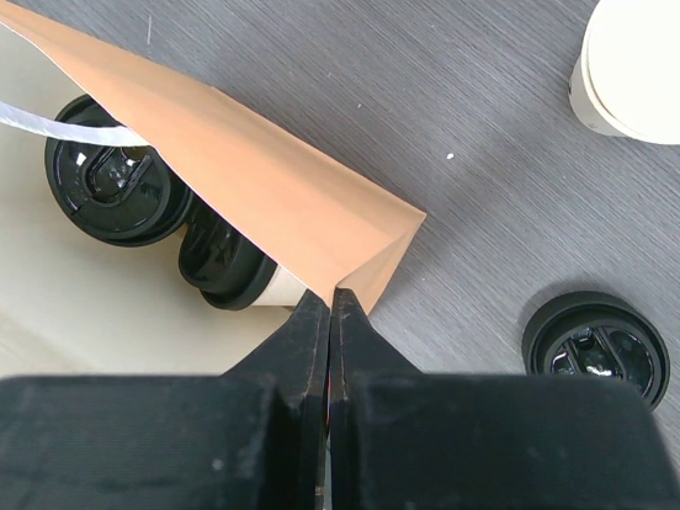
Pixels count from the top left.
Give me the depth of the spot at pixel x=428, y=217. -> 37.3 cm
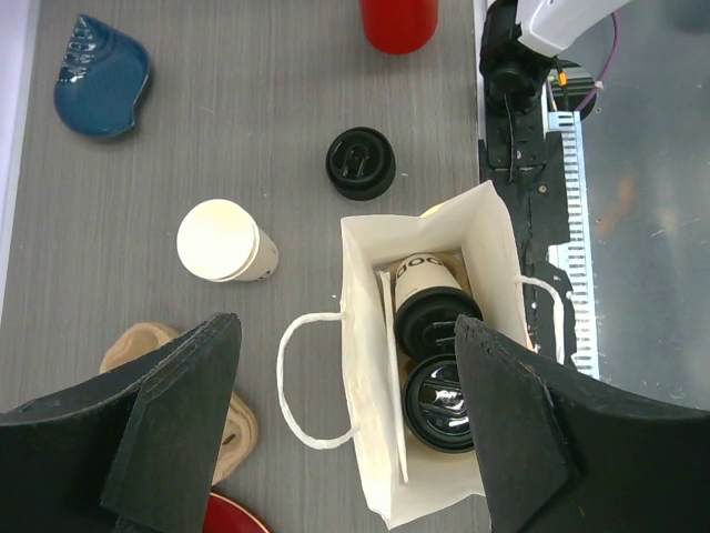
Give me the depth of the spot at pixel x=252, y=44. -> 64.9 cm
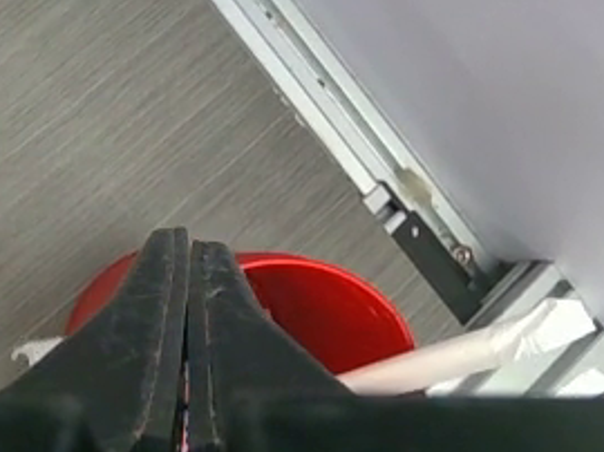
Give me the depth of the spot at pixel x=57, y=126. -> 39.9 cm
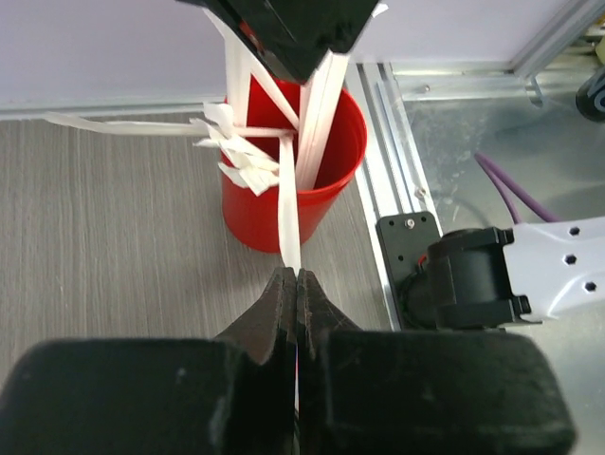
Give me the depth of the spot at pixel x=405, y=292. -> 38.4 cm
